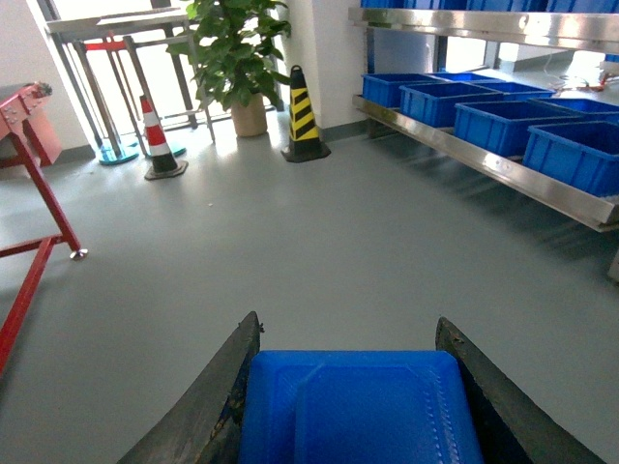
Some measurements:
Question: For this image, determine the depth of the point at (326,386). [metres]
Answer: It's 0.073 m away.

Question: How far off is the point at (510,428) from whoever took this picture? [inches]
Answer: Close to 2.5 in.

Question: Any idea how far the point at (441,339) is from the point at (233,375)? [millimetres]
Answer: That's roughly 44 mm.

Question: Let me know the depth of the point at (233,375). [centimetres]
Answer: Approximately 6.8 cm.

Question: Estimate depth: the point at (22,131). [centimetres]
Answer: Approximately 177.9 cm.

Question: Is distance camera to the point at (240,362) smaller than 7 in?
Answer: Yes

